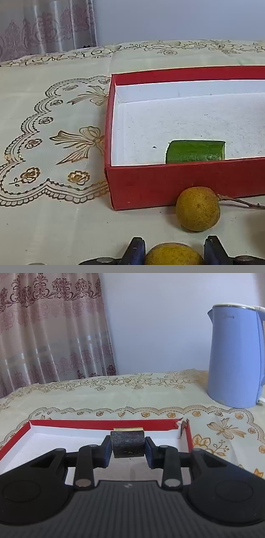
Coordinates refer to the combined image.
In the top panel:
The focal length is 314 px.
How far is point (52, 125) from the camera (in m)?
0.31
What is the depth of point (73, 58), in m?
0.55
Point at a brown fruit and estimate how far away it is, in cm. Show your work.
Pixel: (198, 208)
Opposite edges: (174, 209), (220, 209)
Apparent size = 220 - 174 = 46 px
True size: about 2.7 cm
Depth = focal length * true size / apparent size = 314 * 2.7 / 46 = 18.4 cm
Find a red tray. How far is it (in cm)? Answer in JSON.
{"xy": [219, 179], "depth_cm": 19.5}
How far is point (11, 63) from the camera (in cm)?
56.8
